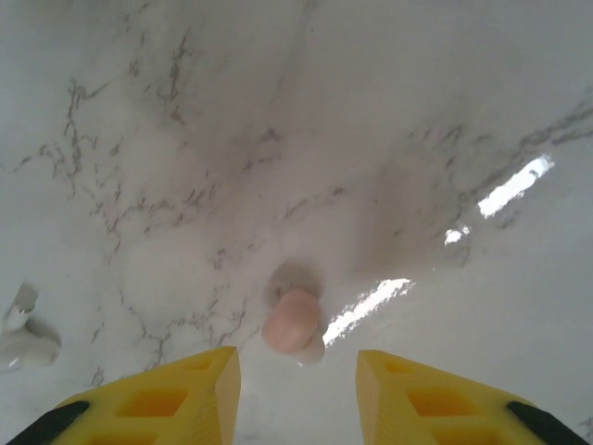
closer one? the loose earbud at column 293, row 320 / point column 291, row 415 loose earbud at column 293, row 320
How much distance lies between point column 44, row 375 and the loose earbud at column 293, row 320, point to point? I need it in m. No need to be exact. 0.13
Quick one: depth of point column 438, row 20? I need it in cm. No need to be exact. 8
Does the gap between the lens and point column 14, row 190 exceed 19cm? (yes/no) no
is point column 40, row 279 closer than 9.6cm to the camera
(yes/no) no
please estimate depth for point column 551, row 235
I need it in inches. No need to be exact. 4
